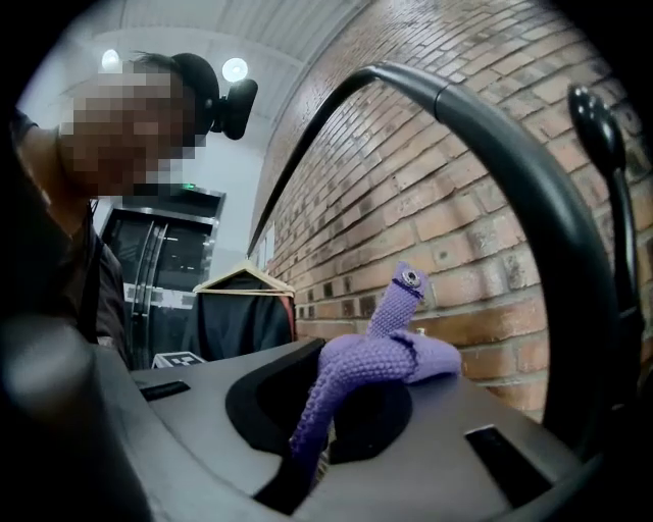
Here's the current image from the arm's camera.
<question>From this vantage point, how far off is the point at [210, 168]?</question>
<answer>Estimated at 90.6 inches.</answer>
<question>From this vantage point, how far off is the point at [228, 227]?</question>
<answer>Estimated at 87.1 inches.</answer>
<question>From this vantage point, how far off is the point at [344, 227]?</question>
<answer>Estimated at 18.0 inches.</answer>
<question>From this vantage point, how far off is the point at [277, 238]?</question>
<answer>Estimated at 39.8 inches.</answer>
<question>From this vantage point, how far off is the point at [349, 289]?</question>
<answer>Estimated at 16.0 inches.</answer>
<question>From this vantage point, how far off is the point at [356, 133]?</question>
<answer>Estimated at 18.2 inches.</answer>
